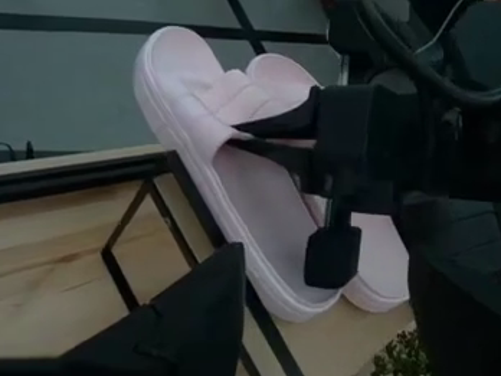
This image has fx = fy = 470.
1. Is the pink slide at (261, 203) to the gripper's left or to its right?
Left.
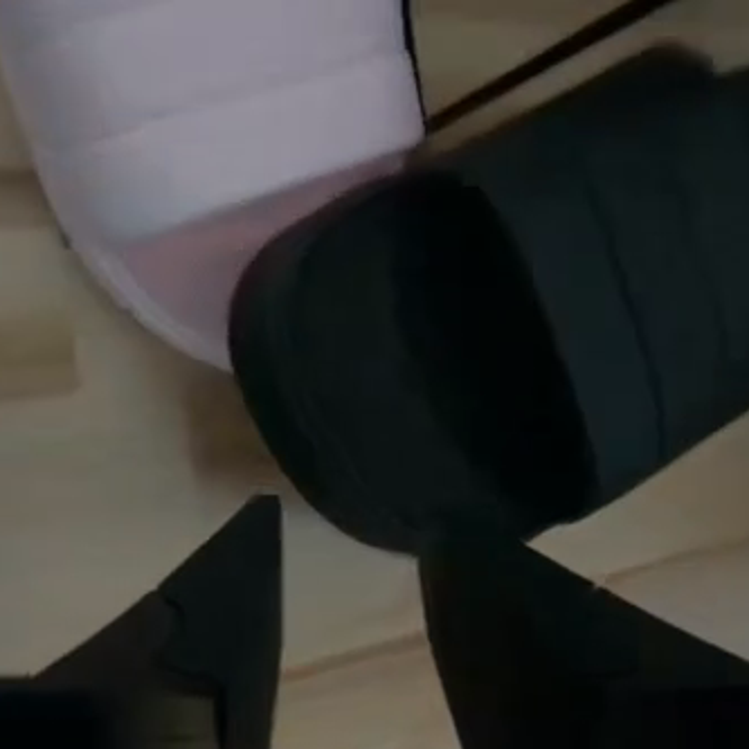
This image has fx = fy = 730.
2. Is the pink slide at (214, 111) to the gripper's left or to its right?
Left.
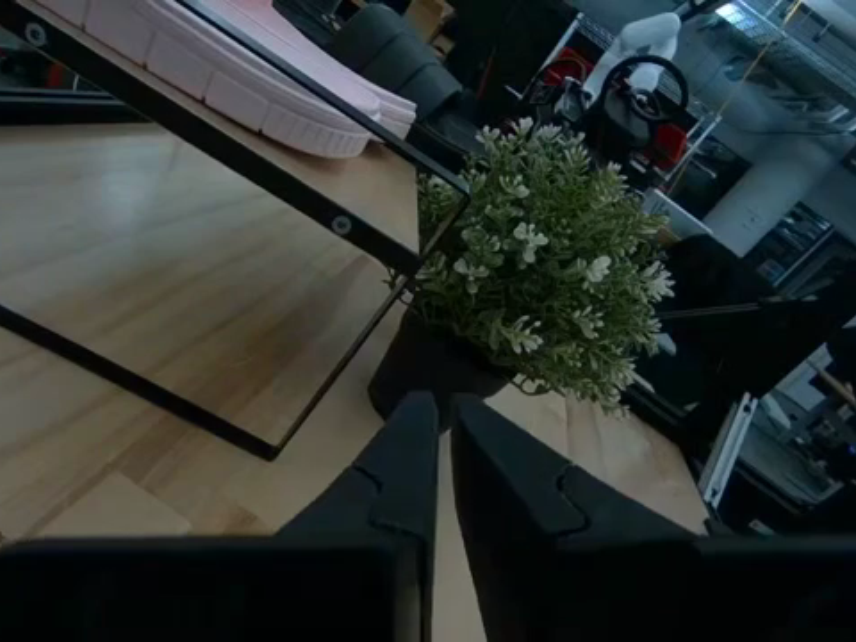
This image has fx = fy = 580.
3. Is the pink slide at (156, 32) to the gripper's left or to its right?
Left.
